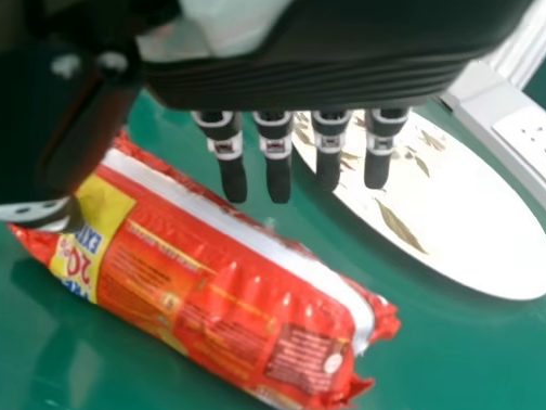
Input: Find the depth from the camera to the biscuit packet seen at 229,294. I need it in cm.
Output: Approximately 12.9 cm.
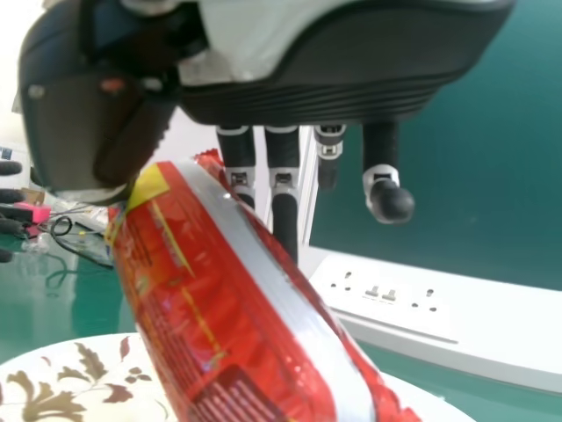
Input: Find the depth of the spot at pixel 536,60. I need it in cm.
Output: Approximately 37.3 cm.
